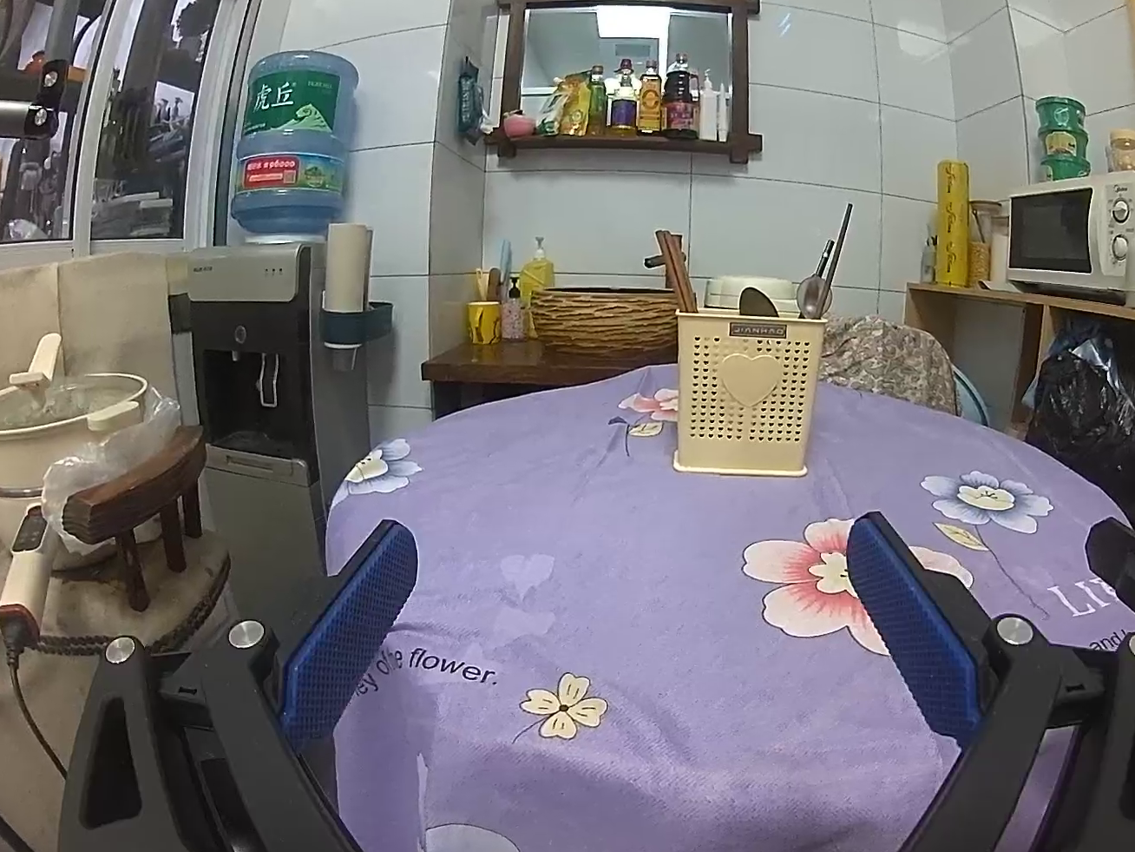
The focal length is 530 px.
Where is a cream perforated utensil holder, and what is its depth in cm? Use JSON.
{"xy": [749, 375], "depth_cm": 48.7}
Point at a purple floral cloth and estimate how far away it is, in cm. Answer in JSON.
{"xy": [633, 692], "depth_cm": 22.2}
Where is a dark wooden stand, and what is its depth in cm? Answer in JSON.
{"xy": [469, 375], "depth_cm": 106.5}
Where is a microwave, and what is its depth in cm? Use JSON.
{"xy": [1072, 230], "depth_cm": 84.3}
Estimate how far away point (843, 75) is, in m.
1.38
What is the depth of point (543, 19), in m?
1.36
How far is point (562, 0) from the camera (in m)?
1.30
